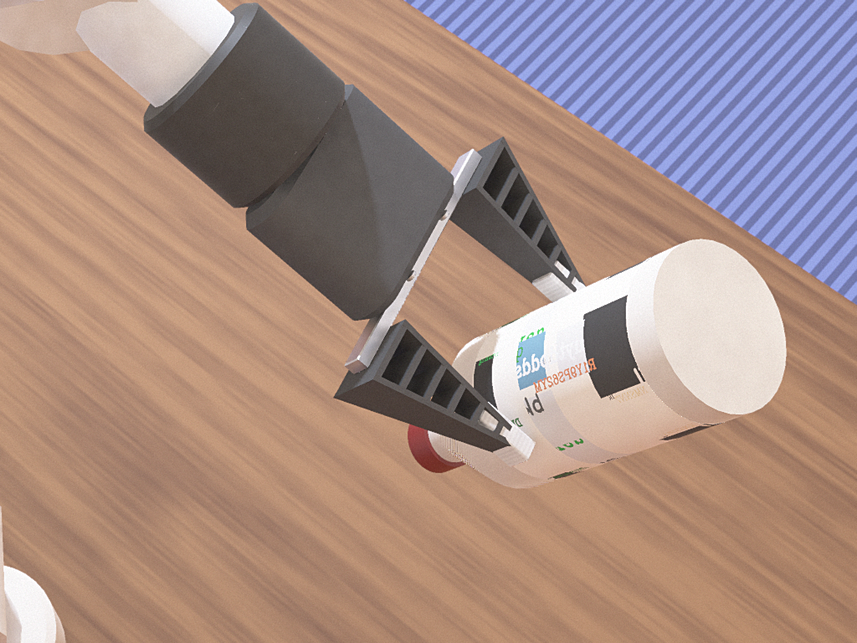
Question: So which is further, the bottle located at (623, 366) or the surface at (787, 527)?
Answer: the surface at (787, 527)

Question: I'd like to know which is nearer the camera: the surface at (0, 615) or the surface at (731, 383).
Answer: the surface at (731, 383)

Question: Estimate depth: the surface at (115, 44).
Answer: 68 centimetres

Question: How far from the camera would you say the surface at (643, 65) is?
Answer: 215 centimetres

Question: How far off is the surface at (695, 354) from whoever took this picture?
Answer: 69 centimetres

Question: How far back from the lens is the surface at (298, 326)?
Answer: 104 centimetres

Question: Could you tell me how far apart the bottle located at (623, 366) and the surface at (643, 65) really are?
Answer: 149 centimetres

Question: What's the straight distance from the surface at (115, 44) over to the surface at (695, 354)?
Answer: 24 centimetres

